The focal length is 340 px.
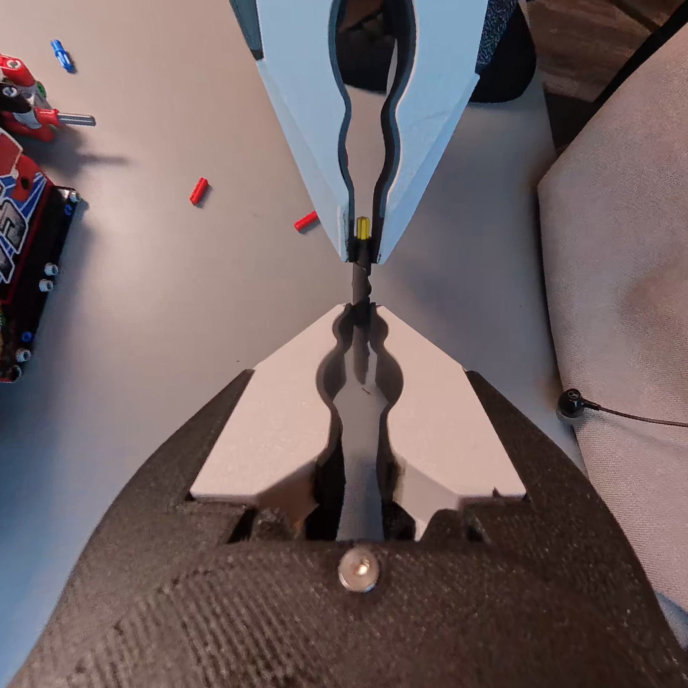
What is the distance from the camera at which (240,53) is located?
0.220m

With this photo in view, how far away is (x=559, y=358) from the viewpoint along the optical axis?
190 millimetres

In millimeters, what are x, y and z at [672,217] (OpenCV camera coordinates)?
(162, -62, 157)

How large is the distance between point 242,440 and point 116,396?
112 millimetres

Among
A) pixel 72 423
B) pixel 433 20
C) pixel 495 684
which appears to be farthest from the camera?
pixel 72 423

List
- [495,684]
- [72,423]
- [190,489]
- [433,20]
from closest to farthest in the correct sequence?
[495,684]
[190,489]
[433,20]
[72,423]

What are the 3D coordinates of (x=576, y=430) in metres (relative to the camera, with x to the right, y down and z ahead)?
(0.126, 0.047, 0.179)

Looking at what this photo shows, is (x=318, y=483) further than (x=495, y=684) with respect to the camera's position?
Yes

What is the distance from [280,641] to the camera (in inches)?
1.75

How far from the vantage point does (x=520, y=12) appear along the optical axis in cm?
25.5

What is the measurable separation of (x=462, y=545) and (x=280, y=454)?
3.9cm

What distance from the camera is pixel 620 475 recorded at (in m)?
0.164

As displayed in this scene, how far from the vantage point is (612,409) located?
0.553ft

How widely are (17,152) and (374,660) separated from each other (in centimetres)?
21.2

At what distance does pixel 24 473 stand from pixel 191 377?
6.9 centimetres

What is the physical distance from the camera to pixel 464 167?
0.228 meters

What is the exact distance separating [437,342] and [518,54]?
23.1 cm

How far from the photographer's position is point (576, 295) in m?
0.185

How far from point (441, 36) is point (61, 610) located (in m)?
0.145

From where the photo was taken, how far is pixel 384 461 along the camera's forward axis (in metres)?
0.075

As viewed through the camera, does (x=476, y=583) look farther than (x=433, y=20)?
No

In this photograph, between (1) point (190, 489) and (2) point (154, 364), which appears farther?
(2) point (154, 364)

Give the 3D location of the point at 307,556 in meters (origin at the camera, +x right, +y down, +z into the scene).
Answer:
(-0.005, 0.032, 0.053)
